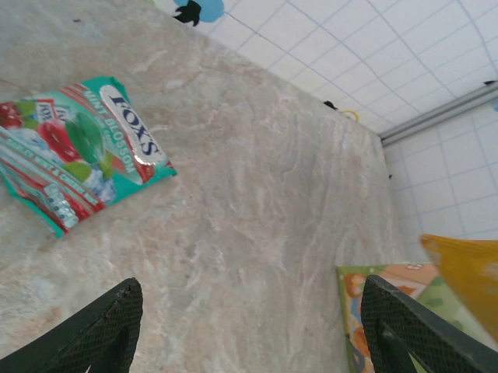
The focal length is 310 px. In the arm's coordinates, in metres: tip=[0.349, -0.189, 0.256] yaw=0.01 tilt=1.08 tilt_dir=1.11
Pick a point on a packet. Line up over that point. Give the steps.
Packet: at (78, 151)
Where the gripper would land: (72, 313)
Offset right in the picture ≈ -0.032 m
Offset up in the picture ≈ 0.138 m
Picture right, in the arm's axes = (cos(yaw), sin(yaw)) = (cos(0.01), sin(0.01)) = (1.000, 0.010)
Picture up, in the arm's axes = (-sin(yaw), cos(yaw)) = (-0.010, 1.000)
Move = offset right × picture right + offset up × picture up = -0.032 × (1.000, 0.010) + 0.138 × (-0.010, 1.000) = (-0.033, 0.138) m
Target = tip + move = (0.349, -0.189) + (-0.033, 0.138) = (0.316, -0.051) m
Length of the move = √((-0.033)² + 0.138²) = 0.142 m
Lined up before the move (within 0.02 m)? 0.142 ≥ 0.02, so no
